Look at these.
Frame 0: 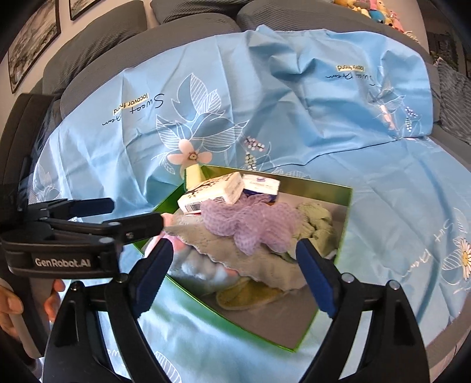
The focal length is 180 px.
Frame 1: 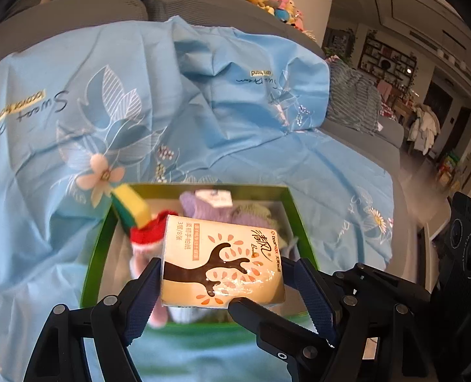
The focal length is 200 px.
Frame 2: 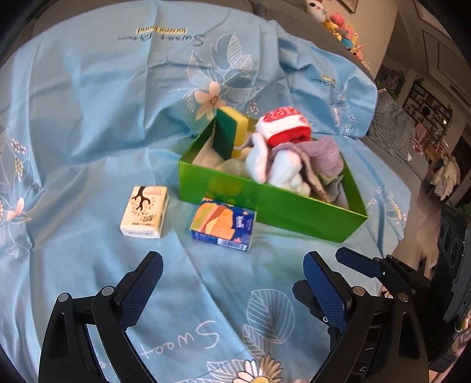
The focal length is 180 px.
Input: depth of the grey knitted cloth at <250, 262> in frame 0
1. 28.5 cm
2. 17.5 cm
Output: 2. 17.5 cm
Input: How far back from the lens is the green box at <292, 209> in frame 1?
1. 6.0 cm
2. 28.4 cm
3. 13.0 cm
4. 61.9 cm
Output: 2. 28.4 cm
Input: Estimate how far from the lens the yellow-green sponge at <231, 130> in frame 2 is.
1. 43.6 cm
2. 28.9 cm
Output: 2. 28.9 cm
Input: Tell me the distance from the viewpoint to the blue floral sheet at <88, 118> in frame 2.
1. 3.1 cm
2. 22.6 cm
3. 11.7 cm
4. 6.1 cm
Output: 2. 22.6 cm
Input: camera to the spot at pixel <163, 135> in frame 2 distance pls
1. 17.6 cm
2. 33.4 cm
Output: 2. 33.4 cm
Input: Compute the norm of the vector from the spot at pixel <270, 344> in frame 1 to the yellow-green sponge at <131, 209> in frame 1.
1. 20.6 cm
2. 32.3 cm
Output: 1. 20.6 cm
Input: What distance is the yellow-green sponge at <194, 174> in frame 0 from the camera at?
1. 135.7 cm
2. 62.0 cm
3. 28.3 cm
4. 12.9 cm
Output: 3. 28.3 cm
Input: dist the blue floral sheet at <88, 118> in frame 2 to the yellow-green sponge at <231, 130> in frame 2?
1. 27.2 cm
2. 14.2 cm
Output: 1. 27.2 cm
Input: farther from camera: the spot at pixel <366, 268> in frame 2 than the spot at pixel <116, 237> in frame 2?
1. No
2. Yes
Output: 1. No
